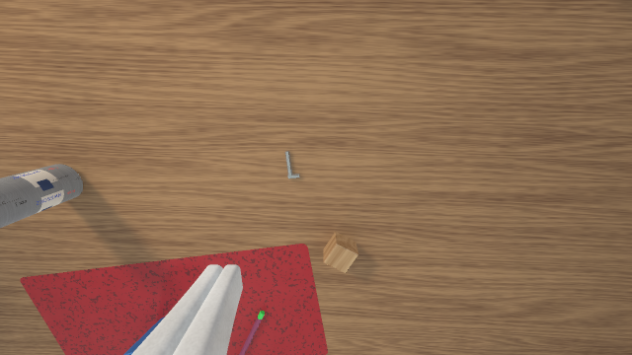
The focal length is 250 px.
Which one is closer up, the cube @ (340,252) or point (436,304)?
cube @ (340,252)
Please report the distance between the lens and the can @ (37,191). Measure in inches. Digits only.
12
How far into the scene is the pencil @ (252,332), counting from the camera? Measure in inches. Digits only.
17
